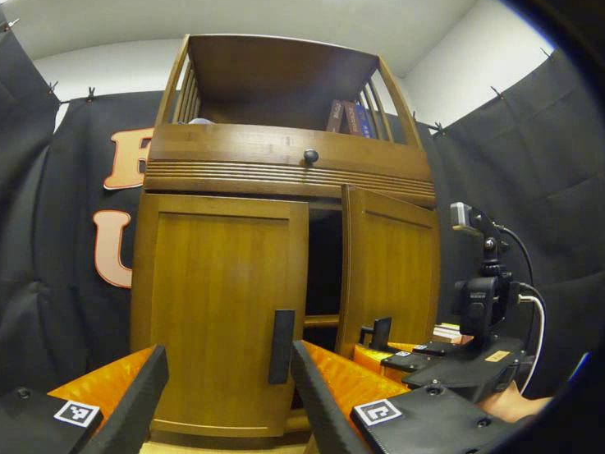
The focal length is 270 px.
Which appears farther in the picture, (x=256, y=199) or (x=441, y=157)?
(x=441, y=157)

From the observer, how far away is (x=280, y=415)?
35.2 centimetres

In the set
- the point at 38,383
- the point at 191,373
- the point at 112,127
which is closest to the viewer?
the point at 191,373

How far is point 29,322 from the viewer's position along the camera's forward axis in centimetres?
46.7

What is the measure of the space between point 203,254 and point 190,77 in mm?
624

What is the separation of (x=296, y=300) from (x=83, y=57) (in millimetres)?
2939

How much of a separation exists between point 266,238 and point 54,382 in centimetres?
103.2

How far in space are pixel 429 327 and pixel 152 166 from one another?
0.616m

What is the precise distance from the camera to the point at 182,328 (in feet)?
1.118

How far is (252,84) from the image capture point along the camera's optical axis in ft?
2.460

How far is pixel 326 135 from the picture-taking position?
469 mm

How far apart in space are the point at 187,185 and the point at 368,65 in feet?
2.340

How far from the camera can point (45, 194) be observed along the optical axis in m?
0.632

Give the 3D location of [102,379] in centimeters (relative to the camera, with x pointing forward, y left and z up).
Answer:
(7.1, 8.1, -7.9)

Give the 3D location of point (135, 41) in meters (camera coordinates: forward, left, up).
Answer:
(1.514, 1.395, 2.081)

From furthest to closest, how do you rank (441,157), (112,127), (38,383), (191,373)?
(441,157)
(112,127)
(38,383)
(191,373)

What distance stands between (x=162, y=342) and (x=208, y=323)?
0.275 ft

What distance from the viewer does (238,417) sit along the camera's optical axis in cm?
33.5

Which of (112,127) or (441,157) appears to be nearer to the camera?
(112,127)

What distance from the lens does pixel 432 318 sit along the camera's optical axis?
453 mm

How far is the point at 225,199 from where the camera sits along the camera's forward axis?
1.282 ft

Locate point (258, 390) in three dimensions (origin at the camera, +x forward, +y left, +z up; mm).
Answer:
(353, 50, -306)

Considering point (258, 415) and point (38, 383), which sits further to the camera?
point (38, 383)
